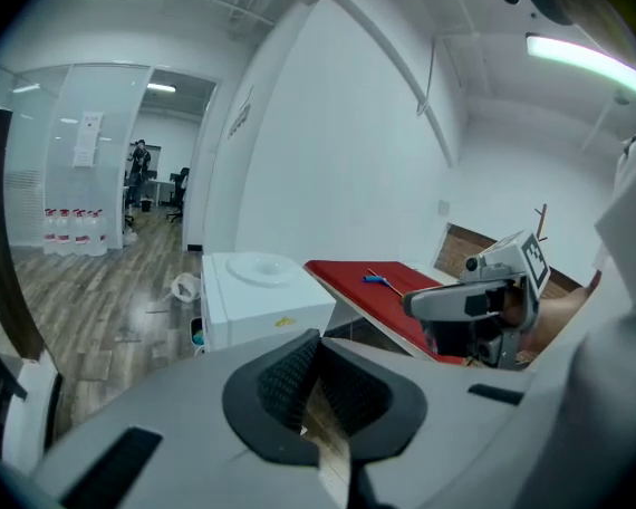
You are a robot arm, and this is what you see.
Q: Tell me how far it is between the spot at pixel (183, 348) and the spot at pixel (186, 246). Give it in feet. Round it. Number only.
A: 6
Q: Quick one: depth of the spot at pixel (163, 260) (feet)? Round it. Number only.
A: 5
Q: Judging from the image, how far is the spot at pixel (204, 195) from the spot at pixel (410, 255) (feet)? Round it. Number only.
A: 9
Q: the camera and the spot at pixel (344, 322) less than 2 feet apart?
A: no
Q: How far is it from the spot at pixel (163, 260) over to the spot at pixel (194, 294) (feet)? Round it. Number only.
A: 3
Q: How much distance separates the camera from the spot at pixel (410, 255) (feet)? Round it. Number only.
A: 6
